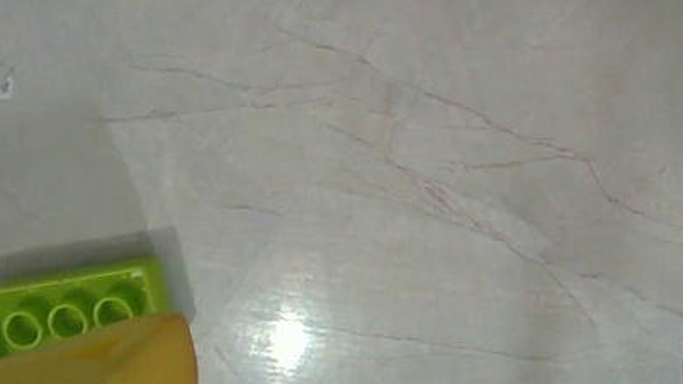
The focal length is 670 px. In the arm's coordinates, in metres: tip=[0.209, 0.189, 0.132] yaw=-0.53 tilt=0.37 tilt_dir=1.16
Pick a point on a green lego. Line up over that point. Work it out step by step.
Green lego: at (28, 313)
Going straight down, the gripper lands at: (456, 170)
Error right in the picture ≈ -0.140 m
Error up in the picture ≈ -0.045 m
Picture right, in the arm's axes = (cos(yaw), sin(yaw)) = (cos(-0.53), sin(-0.53)) = (0.863, -0.506)
Picture up, in the arm's axes = (-sin(yaw), cos(yaw)) = (0.506, 0.863)
Move = error right × picture right + error up × picture up = -0.140 × (0.863, -0.506) + (-0.045) × (0.506, 0.863) = (-0.144, 0.032) m
Goal = tip + move = (0.209, 0.189) + (-0.144, 0.032) = (0.065, 0.221) m
Length of the move = √((-0.144)² + 0.032²) = 0.148 m
Lined up before moving (within 0.02 m)? 0.148 ≥ 0.02, so no
